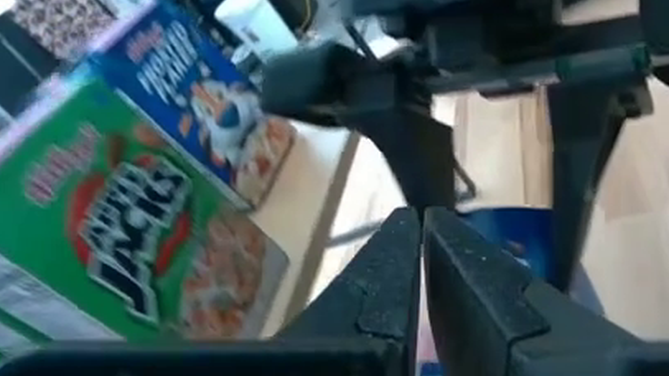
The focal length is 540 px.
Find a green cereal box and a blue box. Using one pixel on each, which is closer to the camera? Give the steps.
Green cereal box: pixel (91, 238), depth ≈ 18.2 cm
Blue box: pixel (157, 58), depth ≈ 29.6 cm
Compare the depths: 18.2 < 29.6
Answer: green cereal box
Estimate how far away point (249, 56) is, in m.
4.509
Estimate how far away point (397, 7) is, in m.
0.148
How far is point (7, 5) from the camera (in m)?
4.828
